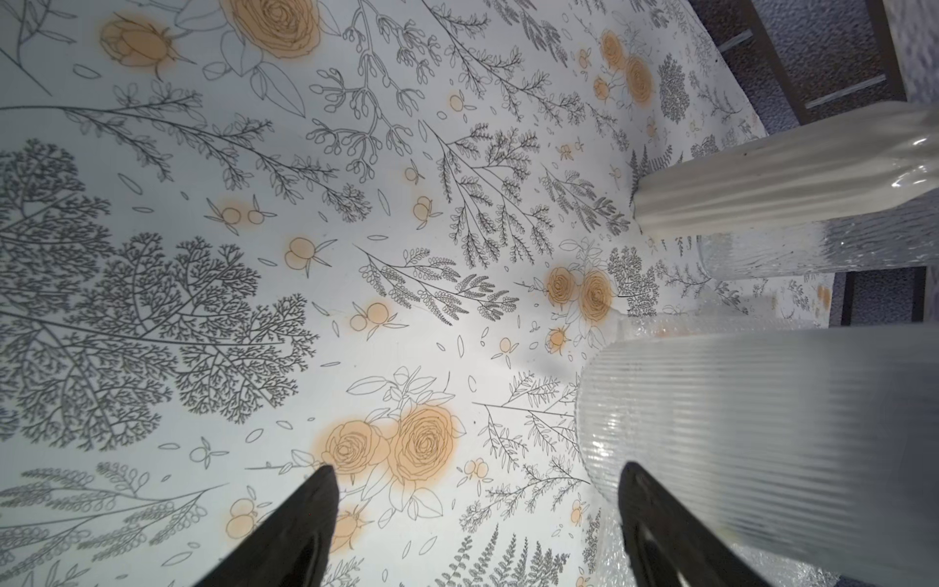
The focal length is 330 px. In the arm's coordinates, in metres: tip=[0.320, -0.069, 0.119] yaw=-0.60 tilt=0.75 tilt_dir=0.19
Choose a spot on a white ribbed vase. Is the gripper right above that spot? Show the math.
White ribbed vase: at (762, 172)
Spot straight below the gripper: (373, 398)
Gap right in the picture ≈ 0.224 m
Gap up in the picture ≈ 0.128 m
Picture right, in the arm's axes = (cos(yaw), sin(yaw)) = (cos(-0.60), sin(-0.60)) = (0.825, -0.565)
Picture up, in the arm's axes = (-sin(yaw), cos(yaw)) = (0.565, 0.825)
Move = gap right × picture right + gap up × picture up = 0.224 × (0.825, -0.565) + 0.128 × (0.565, 0.825) = (0.257, -0.021) m
Goal = tip + move = (0.320, -0.069) + (0.257, -0.021) = (0.577, -0.090) m
Length of the move = √(0.257² + (-0.021)²) = 0.258 m
Lined up (within 0.02 m)? 0.258 ≥ 0.02, so no
